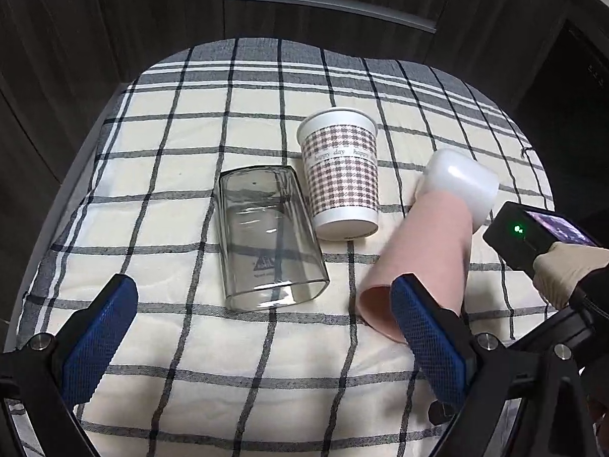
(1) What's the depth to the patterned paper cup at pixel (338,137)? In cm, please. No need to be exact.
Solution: Around 24 centimeters
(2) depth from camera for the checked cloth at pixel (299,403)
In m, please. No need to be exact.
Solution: Around 0.18 meters
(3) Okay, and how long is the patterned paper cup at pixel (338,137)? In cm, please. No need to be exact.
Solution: Around 11 centimeters
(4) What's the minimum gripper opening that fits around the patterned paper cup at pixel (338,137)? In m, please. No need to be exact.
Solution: Around 0.06 meters
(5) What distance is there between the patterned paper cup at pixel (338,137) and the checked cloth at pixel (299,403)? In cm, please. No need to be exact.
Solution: Around 20 centimeters
